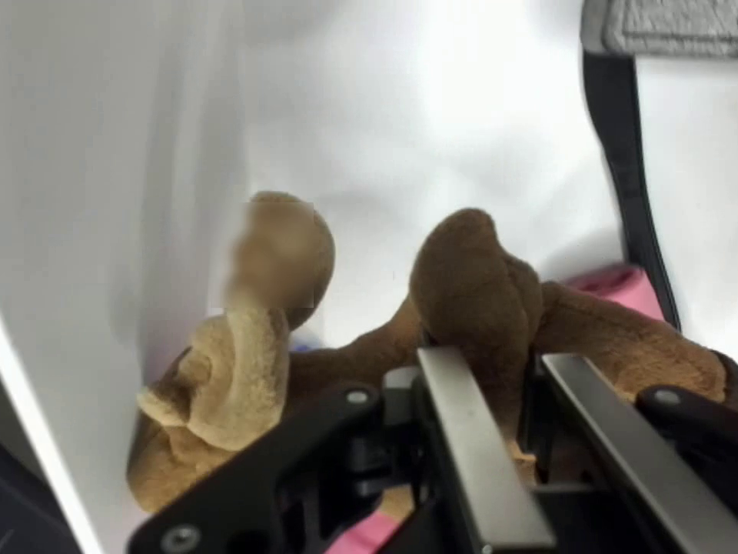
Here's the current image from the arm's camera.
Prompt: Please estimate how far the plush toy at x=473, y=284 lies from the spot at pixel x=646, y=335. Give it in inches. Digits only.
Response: 2

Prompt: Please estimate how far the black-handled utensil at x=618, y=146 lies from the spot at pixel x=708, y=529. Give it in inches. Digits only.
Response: 8

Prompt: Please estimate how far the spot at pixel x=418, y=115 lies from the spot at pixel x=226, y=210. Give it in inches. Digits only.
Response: 4

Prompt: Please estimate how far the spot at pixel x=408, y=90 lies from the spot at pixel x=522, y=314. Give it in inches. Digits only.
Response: 5

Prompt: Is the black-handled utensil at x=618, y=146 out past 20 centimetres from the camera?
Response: yep

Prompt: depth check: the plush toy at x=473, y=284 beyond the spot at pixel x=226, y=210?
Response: nope

